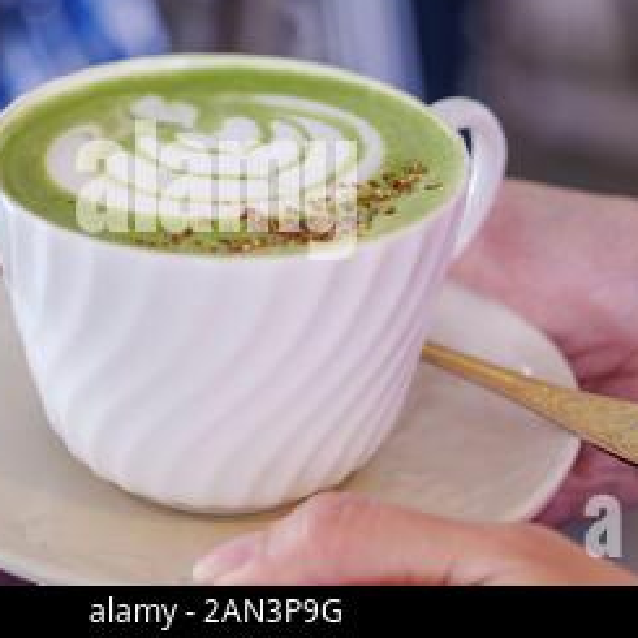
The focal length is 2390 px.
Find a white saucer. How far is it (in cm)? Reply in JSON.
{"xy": [131, 540], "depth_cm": 48.9}
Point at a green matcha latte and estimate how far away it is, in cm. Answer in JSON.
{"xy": [225, 157], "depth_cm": 50.7}
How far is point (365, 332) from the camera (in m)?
0.482
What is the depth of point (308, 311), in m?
0.470
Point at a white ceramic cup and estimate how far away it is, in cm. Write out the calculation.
Location: (233, 332)
Endpoints: (29, 368), (436, 290)
Apparent span = √((436 - 29)² + (368 - 290)²) = 414 px
Physical span ≈ 8.3 cm
Depth = focal length × physical span / apparent span = 2390 × 8.3 / 414 = 47.9 cm
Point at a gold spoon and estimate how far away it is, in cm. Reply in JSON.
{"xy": [595, 415], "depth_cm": 51.8}
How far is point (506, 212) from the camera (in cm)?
64.0
